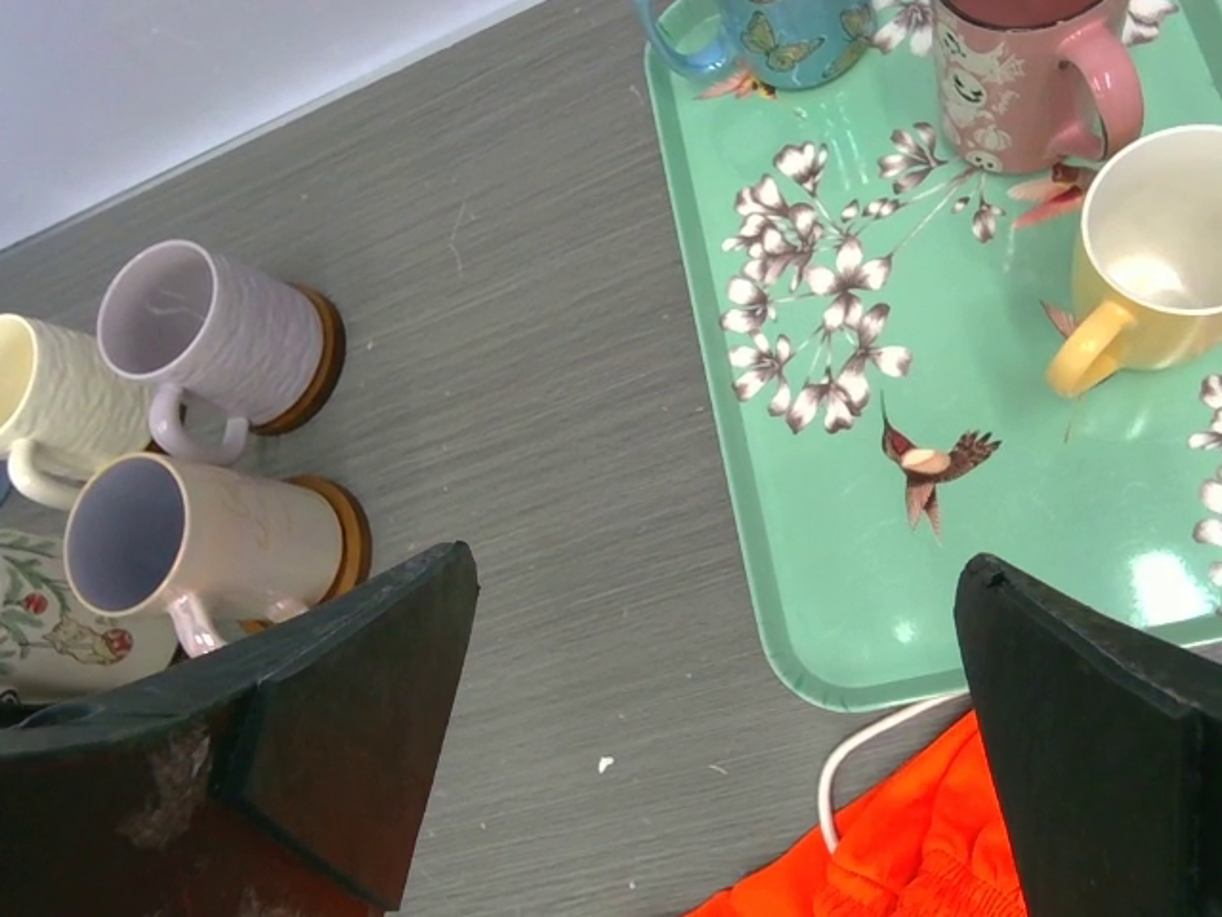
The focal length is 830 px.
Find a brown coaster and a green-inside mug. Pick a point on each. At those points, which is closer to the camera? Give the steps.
Brown coaster: at (329, 371), depth ≈ 55.4 cm
Green-inside mug: at (20, 648), depth ≈ 44.5 cm
Compare the depths: 44.5 < 55.4
Closer to the camera: green-inside mug
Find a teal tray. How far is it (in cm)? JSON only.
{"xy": [1211, 495], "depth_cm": 38.7}
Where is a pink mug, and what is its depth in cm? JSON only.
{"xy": [1026, 75], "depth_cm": 36.3}
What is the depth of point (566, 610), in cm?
47.8
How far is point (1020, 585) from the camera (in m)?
0.123
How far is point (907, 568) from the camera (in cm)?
42.3
